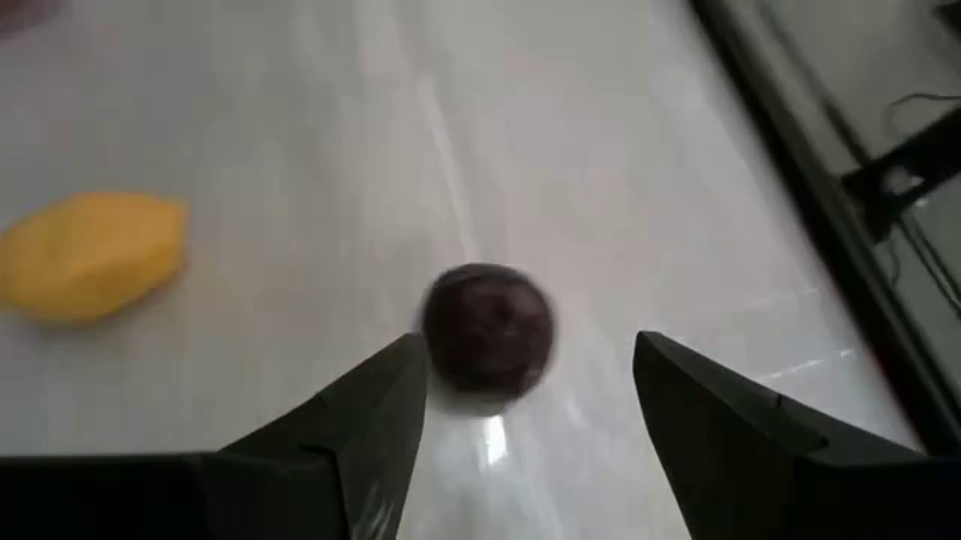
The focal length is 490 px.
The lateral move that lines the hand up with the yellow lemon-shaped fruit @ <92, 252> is 16.9 cm left.
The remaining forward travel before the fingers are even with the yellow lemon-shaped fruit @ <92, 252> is 8.9 cm.
